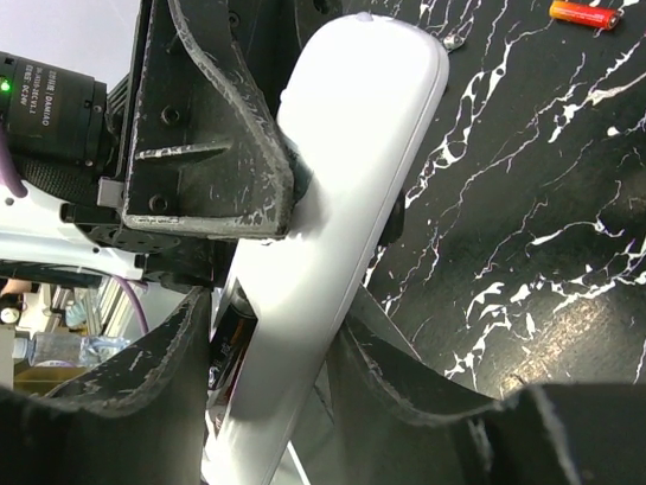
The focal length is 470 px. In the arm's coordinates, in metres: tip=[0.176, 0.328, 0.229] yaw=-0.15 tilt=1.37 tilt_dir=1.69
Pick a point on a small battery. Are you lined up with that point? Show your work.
Small battery: at (602, 18)
Where the gripper would land if lowered vertically: (571, 362)
Error right in the picture ≈ 0.068 m
Error up in the picture ≈ 0.198 m
Picture right, in the arm's axes = (cos(yaw), sin(yaw)) = (cos(-0.15), sin(-0.15)) = (0.989, -0.149)
Picture up, in the arm's axes = (-sin(yaw), cos(yaw)) = (0.149, 0.989)
Move = error right × picture right + error up × picture up = 0.068 × (0.989, -0.149) + 0.198 × (0.149, 0.989) = (0.097, 0.186) m
Goal = tip + move = (0.176, 0.328) + (0.097, 0.186) = (0.273, 0.514) m
Distance to move = √(0.097² + 0.186²) = 0.210 m
Lined up (within 0.02 m)? 0.210 ≥ 0.02, so no
